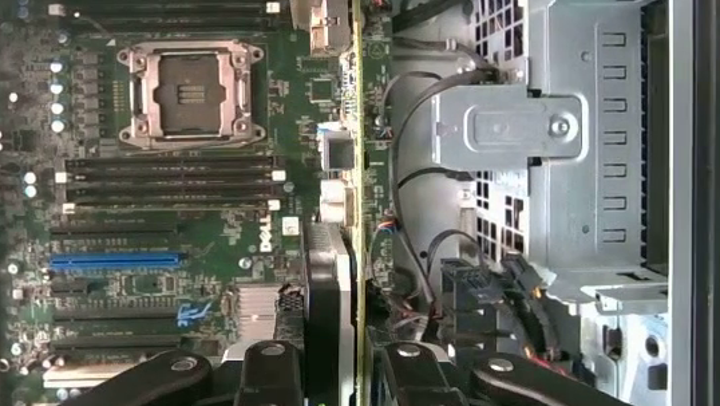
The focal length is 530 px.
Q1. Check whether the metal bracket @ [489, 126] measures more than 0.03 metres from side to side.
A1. yes

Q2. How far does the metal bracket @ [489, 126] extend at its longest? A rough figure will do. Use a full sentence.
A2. Judging from the image, the metal bracket @ [489, 126] is about 0.08 metres long.

